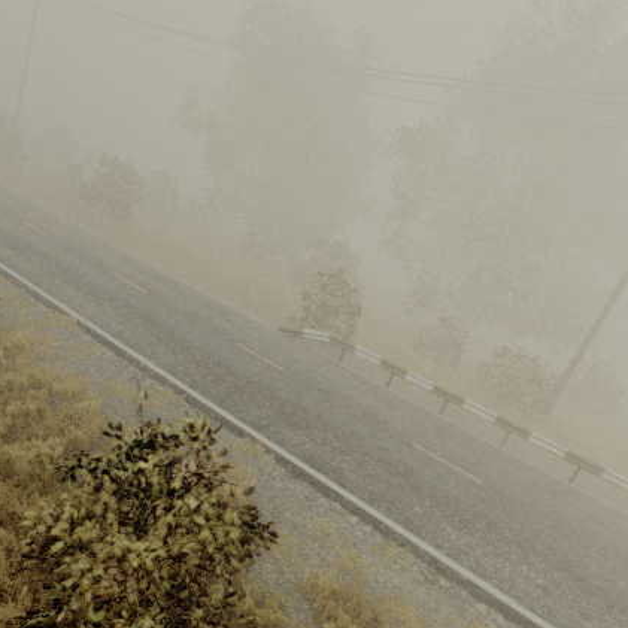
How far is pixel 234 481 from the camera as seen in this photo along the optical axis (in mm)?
7931

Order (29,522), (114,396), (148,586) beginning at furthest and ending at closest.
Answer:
(114,396), (29,522), (148,586)

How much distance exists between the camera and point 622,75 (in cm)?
2382

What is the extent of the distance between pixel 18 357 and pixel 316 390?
281 inches

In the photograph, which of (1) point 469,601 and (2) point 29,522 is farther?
(1) point 469,601

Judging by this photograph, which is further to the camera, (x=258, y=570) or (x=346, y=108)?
(x=346, y=108)

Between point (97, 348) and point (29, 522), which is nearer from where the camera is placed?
point (29, 522)

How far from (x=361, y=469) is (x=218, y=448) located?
2.98m

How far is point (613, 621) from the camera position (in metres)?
7.70

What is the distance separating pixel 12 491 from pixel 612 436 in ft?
69.5

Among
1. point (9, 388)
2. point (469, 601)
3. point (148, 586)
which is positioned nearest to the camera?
point (148, 586)

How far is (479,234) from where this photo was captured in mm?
24508

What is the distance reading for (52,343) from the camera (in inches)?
405

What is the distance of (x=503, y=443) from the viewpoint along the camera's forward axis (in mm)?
14644

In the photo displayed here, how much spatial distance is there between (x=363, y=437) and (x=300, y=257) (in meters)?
20.5

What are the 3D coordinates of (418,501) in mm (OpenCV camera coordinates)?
(2030, 3705, 9133)

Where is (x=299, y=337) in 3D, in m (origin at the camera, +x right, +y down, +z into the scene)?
(-0.59, 0.96, 17.73)

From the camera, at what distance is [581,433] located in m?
19.0

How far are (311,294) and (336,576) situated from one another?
40.7 feet

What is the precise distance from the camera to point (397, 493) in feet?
30.1

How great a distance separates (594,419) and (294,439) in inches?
729

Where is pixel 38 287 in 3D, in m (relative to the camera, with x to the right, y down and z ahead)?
(-7.73, -0.71, 13.00)

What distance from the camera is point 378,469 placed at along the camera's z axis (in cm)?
981
